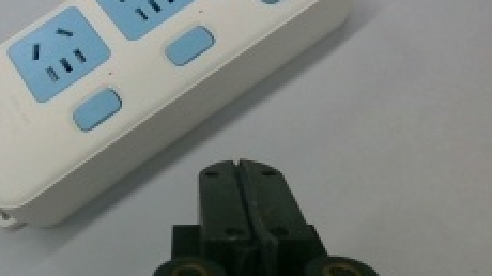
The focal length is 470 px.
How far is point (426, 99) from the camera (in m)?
0.184
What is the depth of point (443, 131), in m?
0.178
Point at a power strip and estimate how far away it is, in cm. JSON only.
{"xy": [152, 56], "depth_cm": 17.6}
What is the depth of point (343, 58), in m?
0.196
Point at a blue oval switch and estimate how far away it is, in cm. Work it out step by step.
Position in the image: (95, 110)
Edges: (76, 123), (117, 96)
Span in the image = sqrt((117 - 76)^2 + (123 - 96)^2) = 49 px
Actual span: about 1.8 cm
Depth = focal length * actual span / span in the image = 470 * 1.8 / 49 = 17.3 cm
